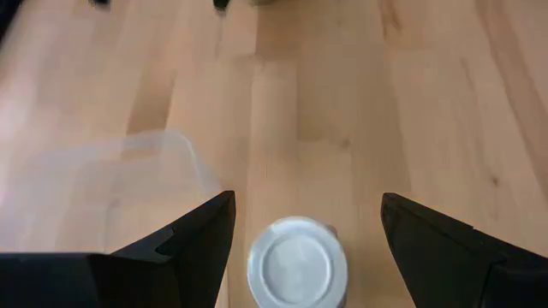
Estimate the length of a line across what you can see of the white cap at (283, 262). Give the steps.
Real size ≈ 4.4 cm
Edges: (247, 262), (346, 262)
Size in pixels = 346 - 247 = 99 px
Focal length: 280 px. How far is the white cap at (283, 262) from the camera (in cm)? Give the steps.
Distance from the camera = focal length · real size / size in pixels = 280 · 4.4 / 99 = 12.4 cm
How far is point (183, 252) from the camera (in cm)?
6.3
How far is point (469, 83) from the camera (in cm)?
25.1
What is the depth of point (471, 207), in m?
0.21
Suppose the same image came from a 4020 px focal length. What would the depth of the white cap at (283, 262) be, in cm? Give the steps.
Distance from the camera = focal length · real size / size in pixels = 4020 · 4.4 / 99 = 178.7 cm
